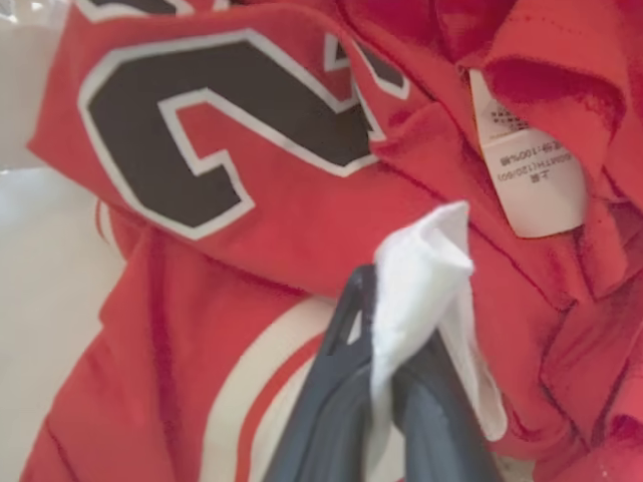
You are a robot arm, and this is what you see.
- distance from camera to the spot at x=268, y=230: 0.12 meters.
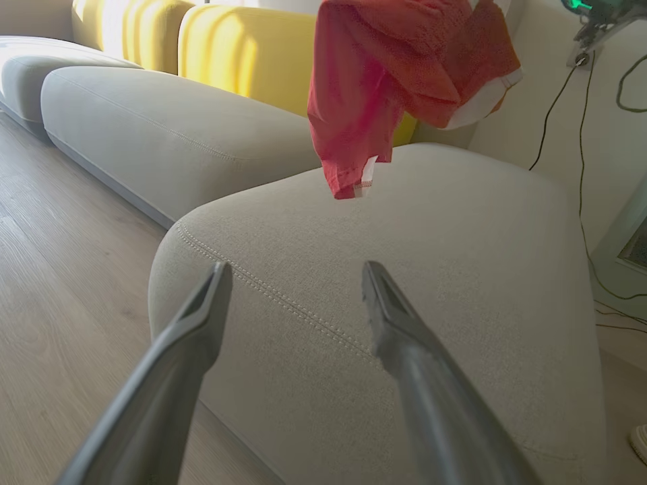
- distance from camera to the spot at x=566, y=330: 0.39 meters.
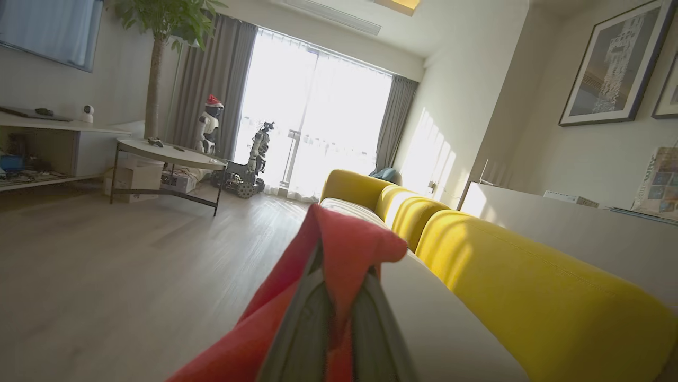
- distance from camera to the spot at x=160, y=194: 2.29 meters.
